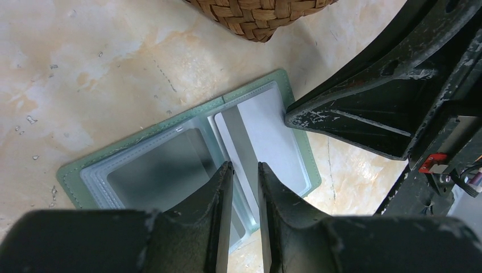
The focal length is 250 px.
end effector to the woven basket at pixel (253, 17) axial (millimeters) = 55
the woven basket lateral offset from jaws (millimeters) = right by 5
